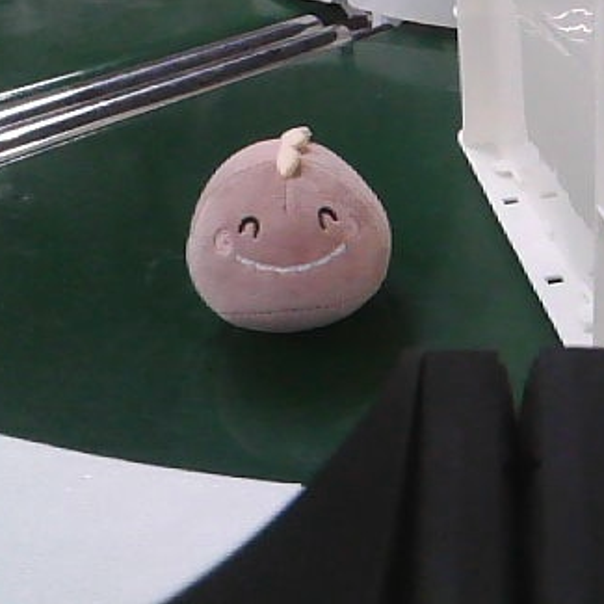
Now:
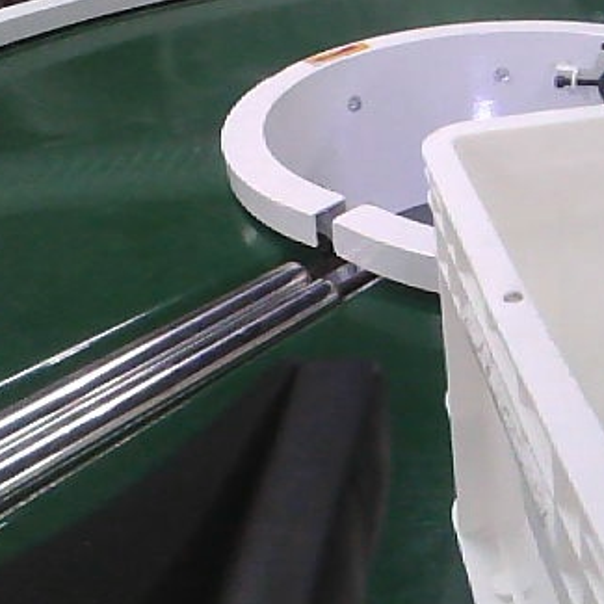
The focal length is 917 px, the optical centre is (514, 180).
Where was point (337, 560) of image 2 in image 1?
on the gripper
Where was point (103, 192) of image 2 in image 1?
out of view
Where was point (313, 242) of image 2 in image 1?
out of view
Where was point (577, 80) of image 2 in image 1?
out of view
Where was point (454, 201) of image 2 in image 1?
out of view
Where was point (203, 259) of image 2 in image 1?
[223, 14]
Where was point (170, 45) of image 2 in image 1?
out of view
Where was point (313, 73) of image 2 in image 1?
out of view
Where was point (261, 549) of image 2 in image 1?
on the gripper
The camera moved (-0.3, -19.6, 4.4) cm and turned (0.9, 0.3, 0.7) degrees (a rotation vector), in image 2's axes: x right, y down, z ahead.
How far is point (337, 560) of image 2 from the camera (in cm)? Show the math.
Same point in image 1: it moves with the camera, so can't triangulate
Estimated depth ≈ 8.9 cm
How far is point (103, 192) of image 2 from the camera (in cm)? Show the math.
Same point in image 1: out of view, so can't triangulate
Estimated depth ≈ 89.0 cm
